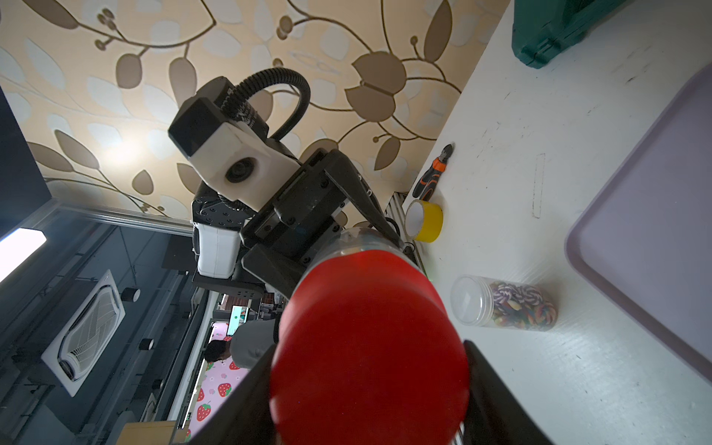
1. Give me the range from the camera to the red lid at (370,339). Tell me briefly.
About 7.1 cm.
2. How much distance lies between the spot at pixel (478,20) and the red lid at (370,339), point to point? Tell me briefly.
Close to 69.6 cm.
3. Could you estimate how far the small capped jar at (508,304) is from the camera? Tell me briefly.
28.3 cm, roughly.
4. Which one is closer to the lens, the spot at pixel (640,282) or the spot at pixel (412,33), in this image? Answer in a sentence.
The spot at pixel (640,282) is the nearer one.
5. Depth estimate for the spot at pixel (218,24), please. Tell me briefly.
52.0 cm or so.
6. I'm wondering how far the spot at pixel (404,91) is from the small capped jar at (508,304). Tell me briefly.
Around 52.2 cm, point to point.
7. For this photo, is the spot at pixel (651,26) or the spot at pixel (335,381) closer to the camera? Answer in a sentence.
Pretty sure it's the spot at pixel (335,381).
8. So how far away from us is the spot at pixel (404,91) in this picture? Answer in a sentence.
It's roughly 62.8 cm from the lens.
